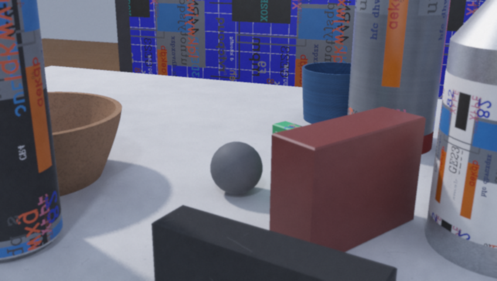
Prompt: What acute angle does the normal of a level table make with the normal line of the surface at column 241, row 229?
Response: 0°

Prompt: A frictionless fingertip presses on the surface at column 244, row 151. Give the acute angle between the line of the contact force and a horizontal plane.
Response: 57°

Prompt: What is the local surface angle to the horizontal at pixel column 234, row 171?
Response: 77°

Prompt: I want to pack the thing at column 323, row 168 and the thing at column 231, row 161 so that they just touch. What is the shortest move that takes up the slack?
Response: 47 millimetres

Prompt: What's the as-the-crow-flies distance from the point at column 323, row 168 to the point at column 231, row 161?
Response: 87 millimetres

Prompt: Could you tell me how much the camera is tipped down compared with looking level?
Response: 18°

